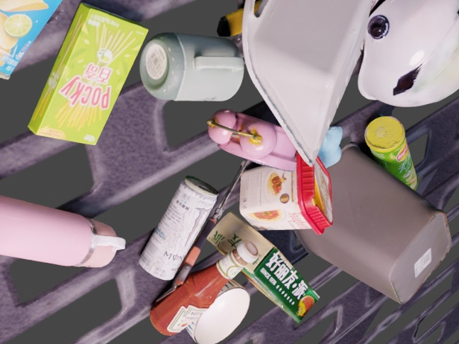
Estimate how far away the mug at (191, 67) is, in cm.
83.2
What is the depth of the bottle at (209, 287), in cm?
103.9
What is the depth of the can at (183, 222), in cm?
99.0
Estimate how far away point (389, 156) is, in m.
1.270
